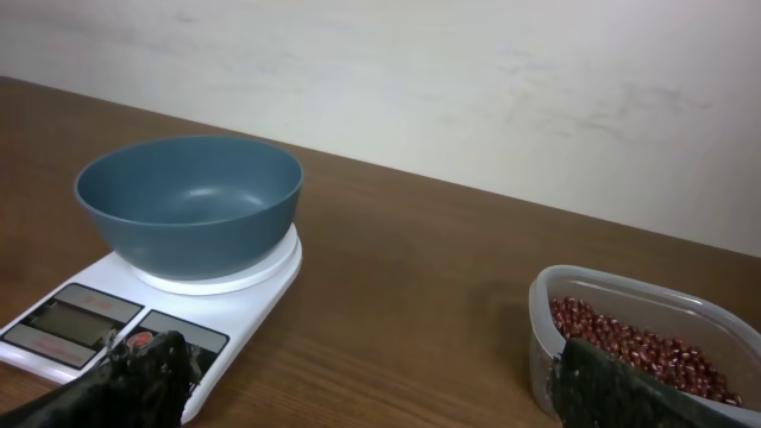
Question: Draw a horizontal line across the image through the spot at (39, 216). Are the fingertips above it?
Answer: no

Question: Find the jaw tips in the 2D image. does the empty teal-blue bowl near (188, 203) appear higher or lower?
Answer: higher

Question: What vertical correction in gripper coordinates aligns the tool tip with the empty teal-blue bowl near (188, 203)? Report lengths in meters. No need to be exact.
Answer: 0.08 m down

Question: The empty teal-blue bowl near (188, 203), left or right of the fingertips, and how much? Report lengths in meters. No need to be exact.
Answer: 0.19 m left

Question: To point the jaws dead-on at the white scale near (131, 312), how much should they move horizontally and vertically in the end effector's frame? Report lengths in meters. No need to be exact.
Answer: 0.18 m left; 0.11 m down

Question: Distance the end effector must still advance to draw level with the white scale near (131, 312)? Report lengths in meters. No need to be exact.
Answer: 0.15 m

